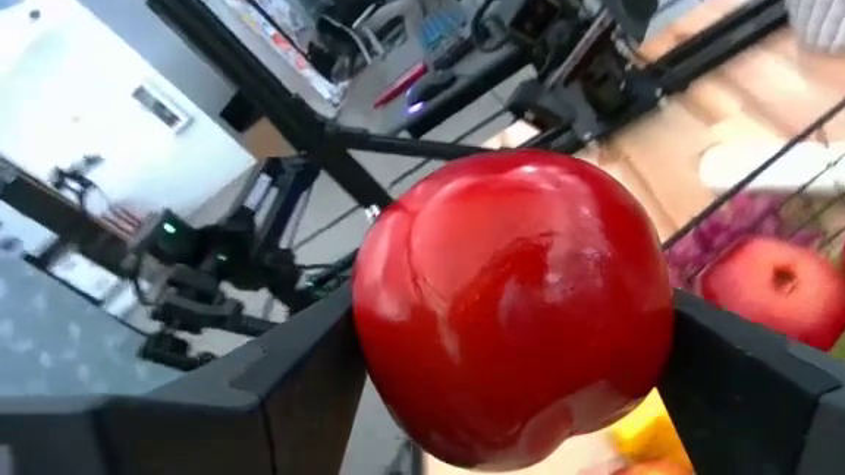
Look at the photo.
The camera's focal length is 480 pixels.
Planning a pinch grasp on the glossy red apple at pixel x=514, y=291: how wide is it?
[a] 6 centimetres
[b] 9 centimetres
a
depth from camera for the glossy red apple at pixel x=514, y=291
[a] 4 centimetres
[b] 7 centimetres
b
